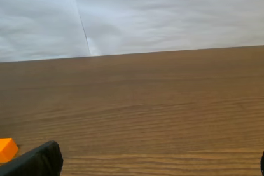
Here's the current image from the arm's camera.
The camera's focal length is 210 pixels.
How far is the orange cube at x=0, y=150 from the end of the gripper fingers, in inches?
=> 12.6
